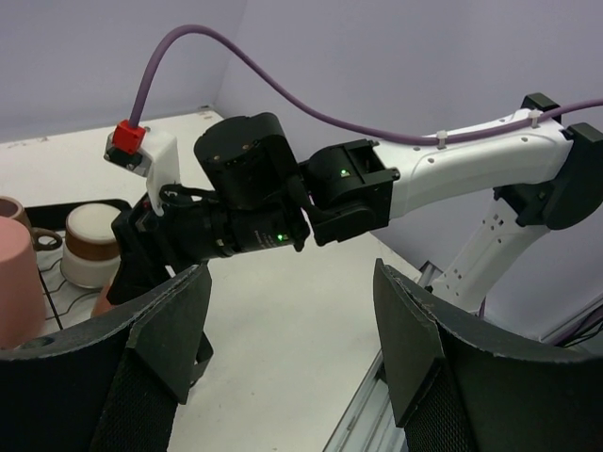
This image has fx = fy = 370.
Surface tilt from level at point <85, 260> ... 84 deg
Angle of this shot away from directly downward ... 54 deg
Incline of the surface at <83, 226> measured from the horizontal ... 3 deg
